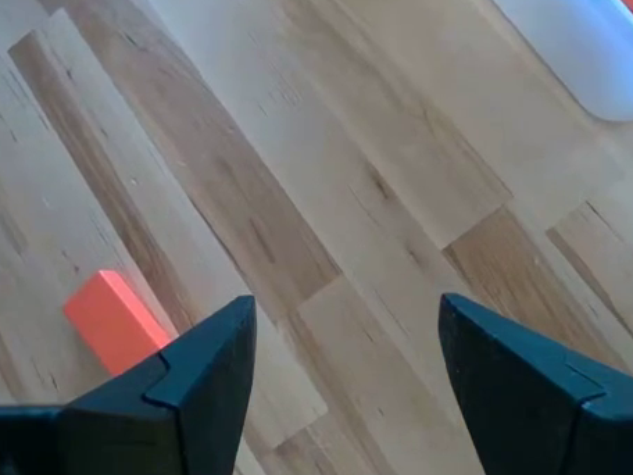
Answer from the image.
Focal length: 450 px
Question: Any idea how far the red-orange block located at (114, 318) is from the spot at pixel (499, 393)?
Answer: About 19.6 cm, straight-line.

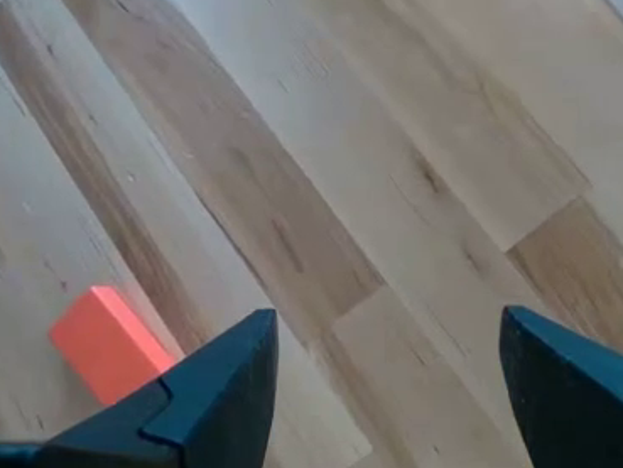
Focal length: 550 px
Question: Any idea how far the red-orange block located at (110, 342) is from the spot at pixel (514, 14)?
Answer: About 22.0 cm, straight-line.

